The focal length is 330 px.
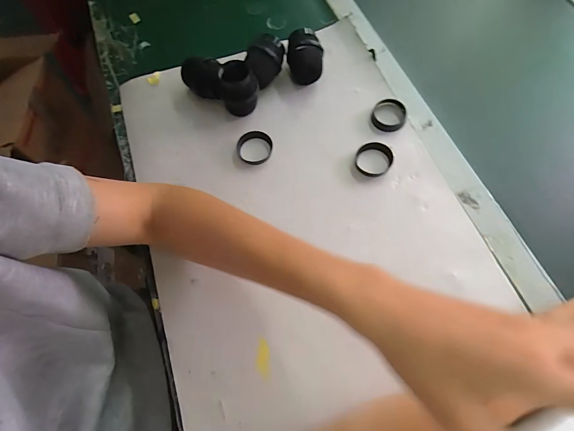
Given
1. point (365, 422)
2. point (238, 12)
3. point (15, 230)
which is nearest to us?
point (15, 230)

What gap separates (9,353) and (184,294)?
15.2cm

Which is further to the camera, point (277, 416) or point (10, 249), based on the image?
point (277, 416)

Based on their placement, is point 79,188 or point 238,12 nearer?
point 79,188

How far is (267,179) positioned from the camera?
0.40m

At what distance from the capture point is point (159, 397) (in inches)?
15.64

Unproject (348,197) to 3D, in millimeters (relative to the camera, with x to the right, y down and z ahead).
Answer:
(72, -21, 386)

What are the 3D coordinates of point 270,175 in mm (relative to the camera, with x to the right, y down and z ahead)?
(-19, -48, 400)

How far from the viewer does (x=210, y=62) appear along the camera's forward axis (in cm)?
41.0

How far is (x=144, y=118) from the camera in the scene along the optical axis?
454 millimetres

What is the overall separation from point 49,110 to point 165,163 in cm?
59.9

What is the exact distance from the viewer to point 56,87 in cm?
85.3

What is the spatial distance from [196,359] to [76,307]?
0.12m

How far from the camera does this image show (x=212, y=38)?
0.57 meters

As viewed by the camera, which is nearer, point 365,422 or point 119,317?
point 365,422

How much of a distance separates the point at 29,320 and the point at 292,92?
14.96 inches

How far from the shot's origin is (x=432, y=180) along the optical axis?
38.6 cm

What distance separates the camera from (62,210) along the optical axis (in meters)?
0.25

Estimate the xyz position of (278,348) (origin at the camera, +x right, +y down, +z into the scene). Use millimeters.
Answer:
(-9, 130, 324)

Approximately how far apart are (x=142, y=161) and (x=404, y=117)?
33.4cm

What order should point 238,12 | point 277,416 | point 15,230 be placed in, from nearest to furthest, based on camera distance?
point 15,230
point 277,416
point 238,12

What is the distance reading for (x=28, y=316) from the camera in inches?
10.78

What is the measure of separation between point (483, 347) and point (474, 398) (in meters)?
0.03
